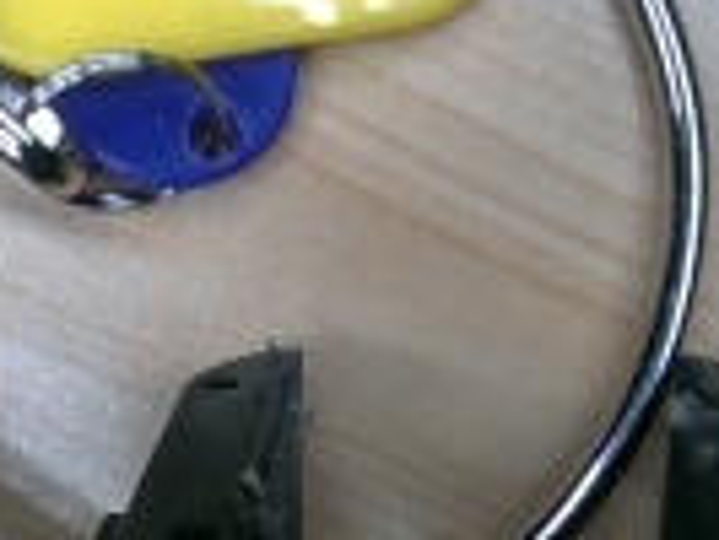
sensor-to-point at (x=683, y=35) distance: 10.6 centimetres
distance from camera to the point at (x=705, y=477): 8.4 centimetres
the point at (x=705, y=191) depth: 10.5 centimetres
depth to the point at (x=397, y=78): 10.7 centimetres
